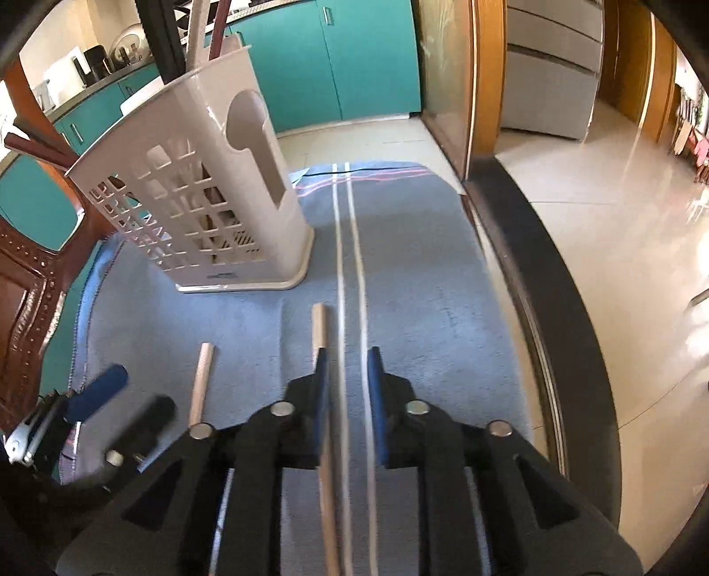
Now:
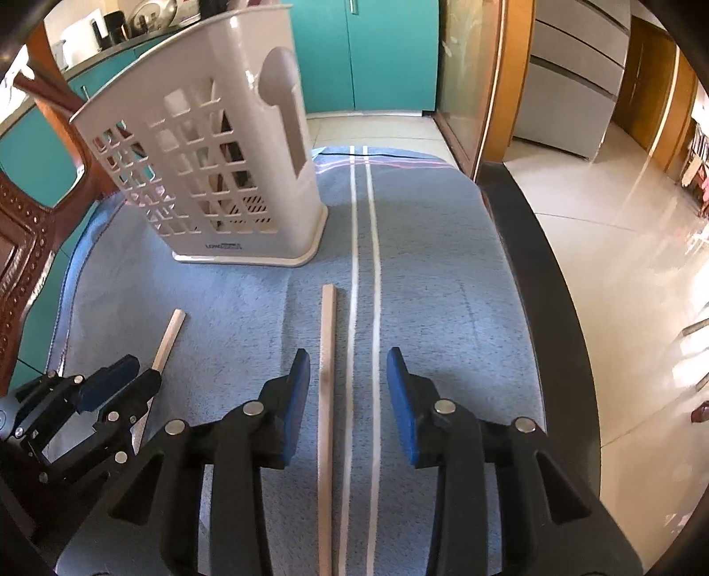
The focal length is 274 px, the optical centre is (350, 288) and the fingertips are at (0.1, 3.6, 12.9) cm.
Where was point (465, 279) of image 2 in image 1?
[445, 286]
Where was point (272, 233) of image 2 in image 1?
[262, 261]
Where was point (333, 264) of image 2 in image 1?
[321, 283]
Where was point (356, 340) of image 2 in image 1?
[345, 352]
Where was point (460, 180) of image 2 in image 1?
[439, 188]
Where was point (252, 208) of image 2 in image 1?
[241, 241]
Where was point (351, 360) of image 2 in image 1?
[342, 372]
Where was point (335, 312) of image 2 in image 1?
[325, 328]
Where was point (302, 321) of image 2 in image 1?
[296, 340]
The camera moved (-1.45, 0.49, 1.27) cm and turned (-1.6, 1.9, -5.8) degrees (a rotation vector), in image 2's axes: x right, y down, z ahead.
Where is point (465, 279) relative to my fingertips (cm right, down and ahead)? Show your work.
In image 1: (445, 286)
Lens distortion: too large to triangulate
Depth by eye ~ 15.1 cm
Right of the camera ~ 6.8 cm
Down from the camera ~ -0.5 cm
From the fingertips = (right, down, depth) - fingertips = (6.8, -0.5, 15.1) - (0.1, 3.6, 12.9) = (6.7, -4.1, 2.2) cm
Between the fingers? no
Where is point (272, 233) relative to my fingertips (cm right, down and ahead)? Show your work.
In image 1: (262, 261)
Lens distortion: small
Corrected for the turn = (262, 261) rotated by (1.6, -1.9, 5.8) degrees = (255, 244)
Parallax in x = 255 - 272 = -17 px
Pixels from centre = 255 - 350 = -95 px
Depth = (focal length * move right - pixels from centre * move ahead) / parallax = (274 * (-1.45) - (-95) * 1.27) / (-17) = (-397.3 - (-120.65)) / (-17) = -276.65 / (-17) = 16.3 cm
Right of the camera ~ -4.8 cm
Down from the camera ~ -3.4 cm
From the fingertips = (right, down, depth) - fingertips = (-4.8, -3.4, 16.3) - (0.1, 3.6, 12.9) = (-4.9, -7.0, 3.4) cm
Between the fingers? no
